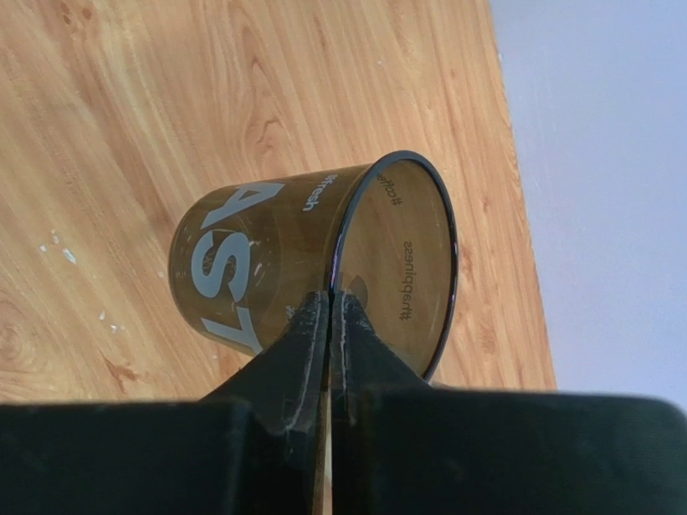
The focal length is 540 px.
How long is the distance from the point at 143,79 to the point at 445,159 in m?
0.317

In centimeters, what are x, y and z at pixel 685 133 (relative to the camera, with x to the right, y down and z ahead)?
(32.8, -12.0, 52.1)

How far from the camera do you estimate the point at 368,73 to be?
43.4 cm

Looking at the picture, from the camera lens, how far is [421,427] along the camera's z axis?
0.110ft

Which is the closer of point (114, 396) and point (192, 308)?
point (192, 308)

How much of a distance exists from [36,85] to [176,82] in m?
0.079

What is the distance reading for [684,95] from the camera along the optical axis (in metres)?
0.503

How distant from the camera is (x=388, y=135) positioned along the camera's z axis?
1.518ft

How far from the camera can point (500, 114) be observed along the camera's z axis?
23.79 inches

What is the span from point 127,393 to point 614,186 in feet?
1.738

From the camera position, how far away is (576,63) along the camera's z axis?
1.790 ft

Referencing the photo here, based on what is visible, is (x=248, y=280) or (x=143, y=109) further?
(x=143, y=109)

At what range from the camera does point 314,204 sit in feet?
0.544

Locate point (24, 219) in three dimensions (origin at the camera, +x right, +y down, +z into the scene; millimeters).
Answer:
(-157, -19, 259)

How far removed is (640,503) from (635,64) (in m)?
0.584

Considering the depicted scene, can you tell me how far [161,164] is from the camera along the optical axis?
0.311 m

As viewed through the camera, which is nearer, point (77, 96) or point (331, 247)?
point (331, 247)

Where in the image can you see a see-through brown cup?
[271,257]
